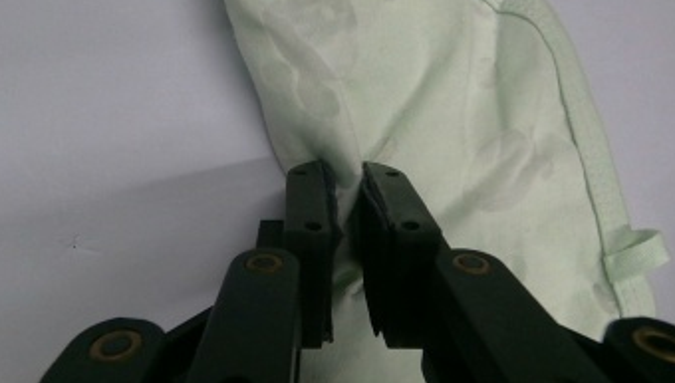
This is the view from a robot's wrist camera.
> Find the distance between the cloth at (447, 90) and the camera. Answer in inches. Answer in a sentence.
Measured from the camera, the cloth at (447, 90) is 4.8 inches away.
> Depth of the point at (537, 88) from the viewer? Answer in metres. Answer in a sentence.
From the lens, the point at (537, 88) is about 0.140 metres away.
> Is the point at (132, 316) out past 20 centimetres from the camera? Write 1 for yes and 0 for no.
0
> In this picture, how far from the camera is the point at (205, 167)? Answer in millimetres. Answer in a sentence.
In this image, the depth of the point at (205, 167) is roughly 97 millimetres.
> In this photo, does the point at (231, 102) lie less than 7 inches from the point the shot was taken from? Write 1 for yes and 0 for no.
1
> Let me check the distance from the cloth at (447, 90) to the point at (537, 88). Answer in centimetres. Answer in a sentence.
In the real scene, the cloth at (447, 90) and the point at (537, 88) are separated by 3.8 centimetres, point to point.
